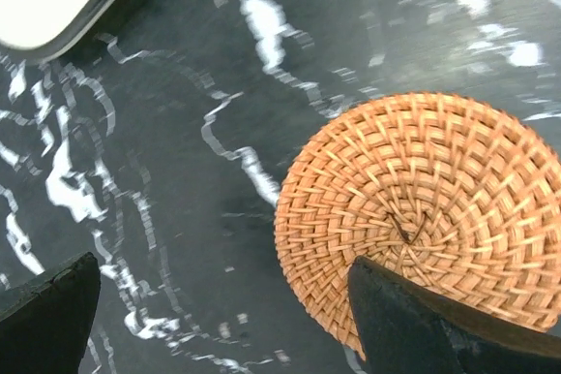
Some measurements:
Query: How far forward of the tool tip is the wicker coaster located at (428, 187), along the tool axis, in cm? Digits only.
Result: 1.6
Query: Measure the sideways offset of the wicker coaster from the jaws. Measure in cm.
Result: right 7.1
